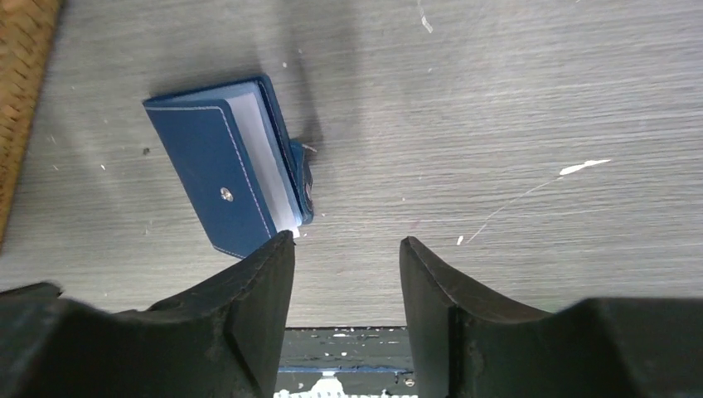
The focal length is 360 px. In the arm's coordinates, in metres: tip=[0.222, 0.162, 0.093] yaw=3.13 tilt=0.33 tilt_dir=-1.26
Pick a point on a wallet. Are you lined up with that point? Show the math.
Wallet: pixel (240, 163)
Going straight down, the gripper lands at: (364, 151)
Gap right in the picture ≈ -0.062 m
Gap up in the picture ≈ 0.008 m (measured parallel to the ground, though from here the point appears below the landing spot)
Picture right, in the arm's axes = (cos(yaw), sin(yaw)) = (cos(3.13), sin(3.13)) = (-1.000, 0.012)
Picture up, in the arm's axes = (-sin(yaw), cos(yaw)) = (-0.012, -1.000)
Move = gap right × picture right + gap up × picture up = -0.062 × (-1.000, 0.012) + 0.008 × (-0.012, -1.000) = (0.062, -0.009) m
Target = tip + move = (0.222, 0.162) + (0.062, -0.009) = (0.284, 0.153) m
Distance to move = √(0.062² + (-0.009)²) = 0.063 m
Lined up (within 0.02 m)? 0.063 ≥ 0.02, so no
